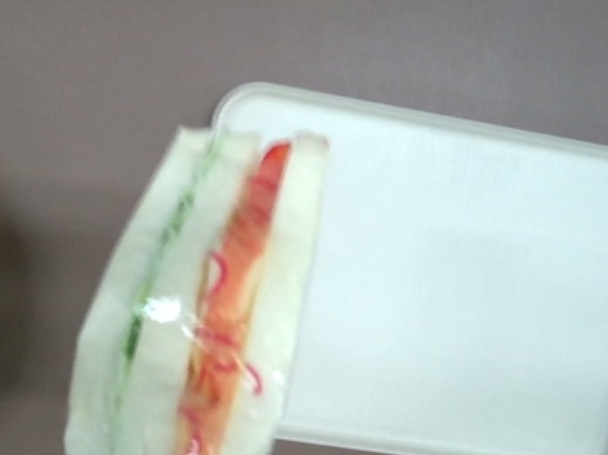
Which object lies further away from the lens, pixel (x=189, y=326) or the tray seen at (x=484, y=289)? If it isn't there, say 'None'.
the tray seen at (x=484, y=289)

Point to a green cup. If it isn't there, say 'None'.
None

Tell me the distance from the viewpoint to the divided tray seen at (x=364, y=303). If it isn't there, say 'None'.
None

What's the length of the vector from pixel (x=390, y=3) to the sandwich seen at (x=198, y=349)? If it isn't there, say 'None'.
388 millimetres

